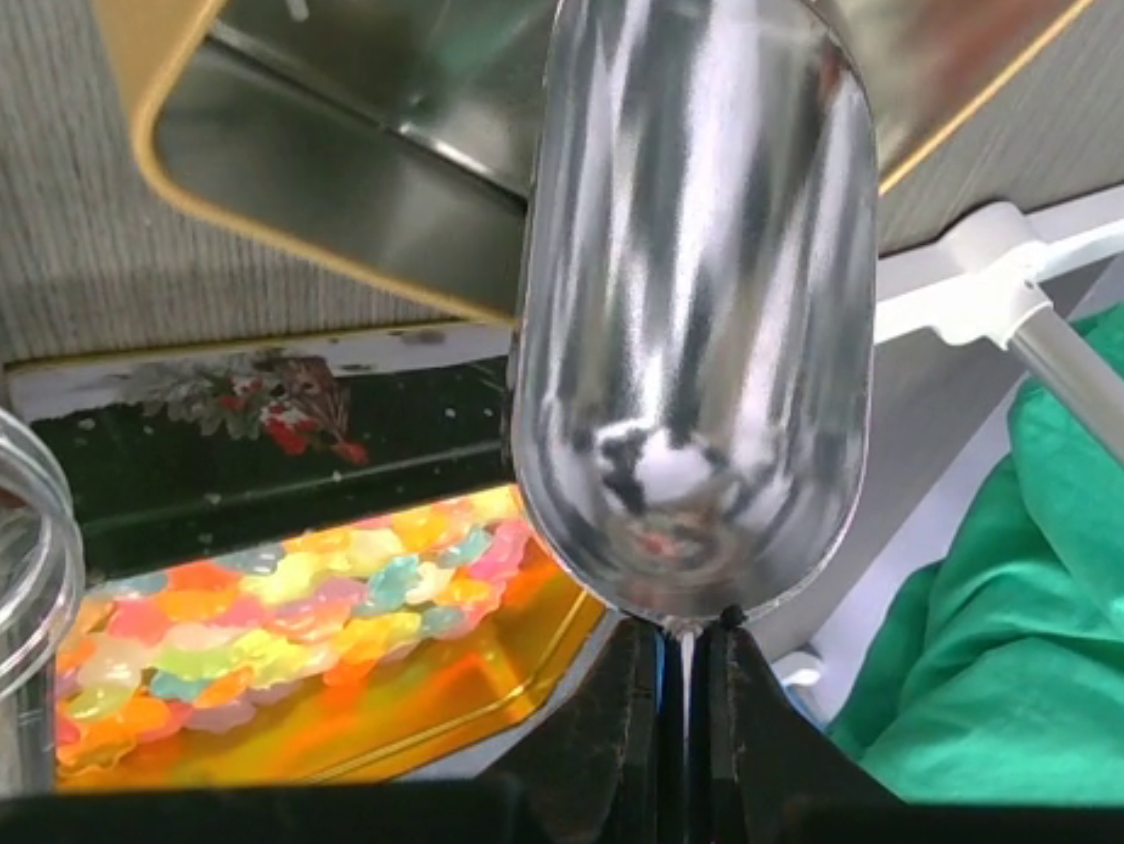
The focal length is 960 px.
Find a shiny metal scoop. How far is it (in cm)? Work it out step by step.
Pixel: (699, 256)
Opposite edges: (527, 270), (871, 301)
Size in the image = √((871 - 527)² + (301 - 270)²) = 345 px
Real size ≈ 4.9 cm
Depth = focal length × real size / size in the image = 960 × 4.9 / 345 = 13.6 cm
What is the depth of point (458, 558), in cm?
33.5
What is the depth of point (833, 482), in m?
0.136
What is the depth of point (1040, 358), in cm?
38.4
